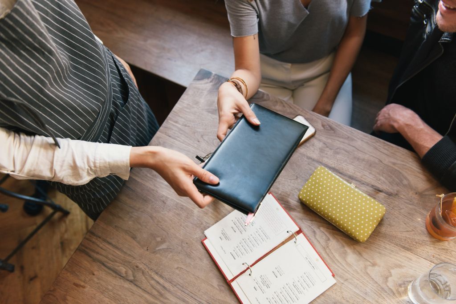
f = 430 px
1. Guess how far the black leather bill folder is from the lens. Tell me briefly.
Close to 927 millimeters.
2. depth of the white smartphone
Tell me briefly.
About 1076 millimeters from the camera.
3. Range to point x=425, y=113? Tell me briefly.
Estimated at 1242 millimeters.
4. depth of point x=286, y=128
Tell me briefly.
It's 957 millimeters away.
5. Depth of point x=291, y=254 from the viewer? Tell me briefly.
Close to 964 millimeters.
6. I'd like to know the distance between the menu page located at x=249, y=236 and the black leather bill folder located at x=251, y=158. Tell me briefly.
About 190 millimeters.
